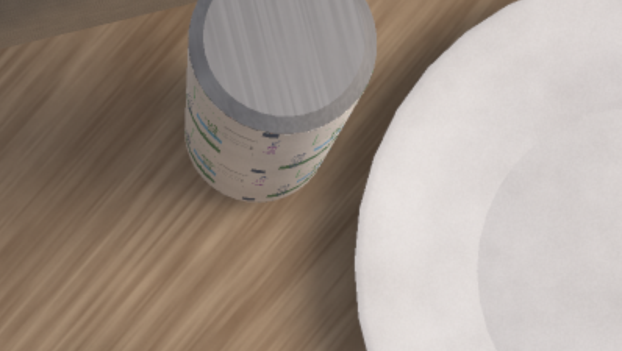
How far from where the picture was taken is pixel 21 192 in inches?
19.73

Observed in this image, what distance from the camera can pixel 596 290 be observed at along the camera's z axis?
51.2cm

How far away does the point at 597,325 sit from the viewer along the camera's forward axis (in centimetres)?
51.0

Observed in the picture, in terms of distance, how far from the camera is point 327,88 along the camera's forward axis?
38.1 cm

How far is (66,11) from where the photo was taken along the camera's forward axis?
1.598 ft

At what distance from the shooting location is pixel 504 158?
0.515m

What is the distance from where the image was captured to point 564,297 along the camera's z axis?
0.510 m
